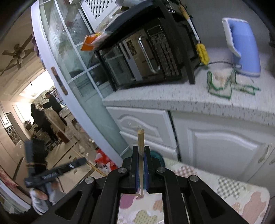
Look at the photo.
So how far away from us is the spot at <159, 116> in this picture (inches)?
The depth is 15.4 inches.

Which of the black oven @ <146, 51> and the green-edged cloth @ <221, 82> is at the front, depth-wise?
That would be the green-edged cloth.

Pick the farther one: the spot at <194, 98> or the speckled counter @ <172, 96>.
the speckled counter @ <172, 96>

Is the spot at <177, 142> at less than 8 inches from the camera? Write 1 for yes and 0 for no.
0

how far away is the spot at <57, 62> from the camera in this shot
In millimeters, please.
About 442 millimeters.

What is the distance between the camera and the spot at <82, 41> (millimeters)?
About 502 millimeters from the camera.

